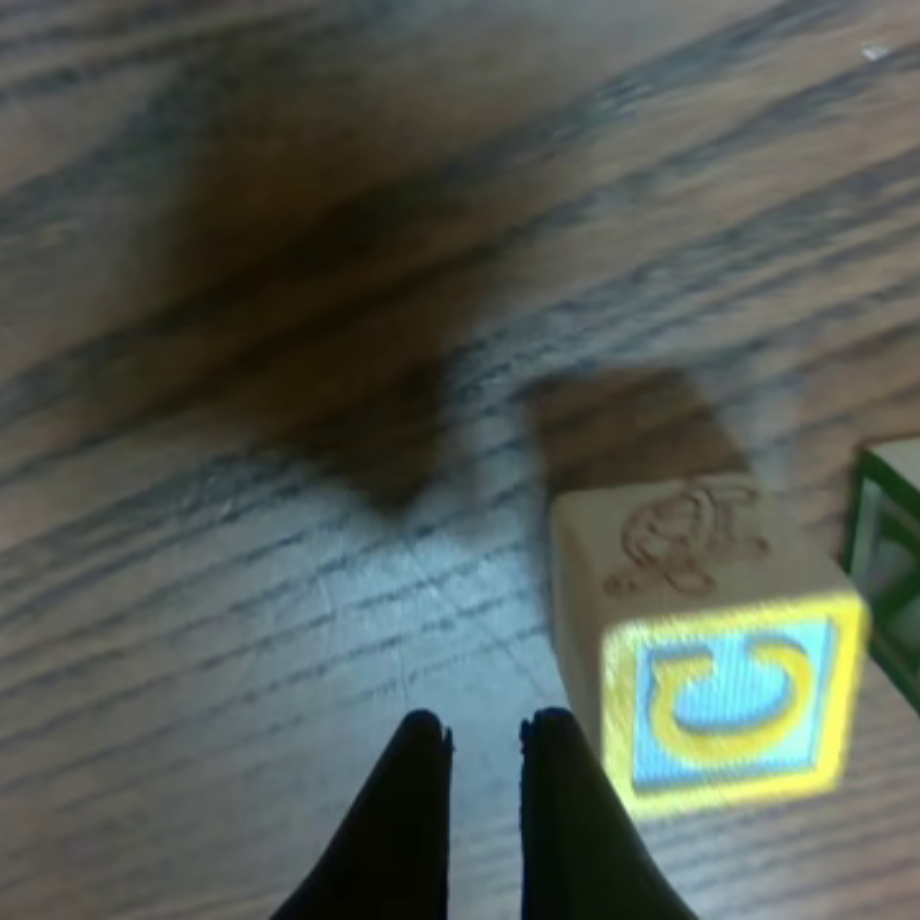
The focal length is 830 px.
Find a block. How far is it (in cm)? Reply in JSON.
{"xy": [709, 612], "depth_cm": 8.9}
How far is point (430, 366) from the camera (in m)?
0.10
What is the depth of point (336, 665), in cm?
12.3
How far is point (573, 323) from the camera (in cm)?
10.4
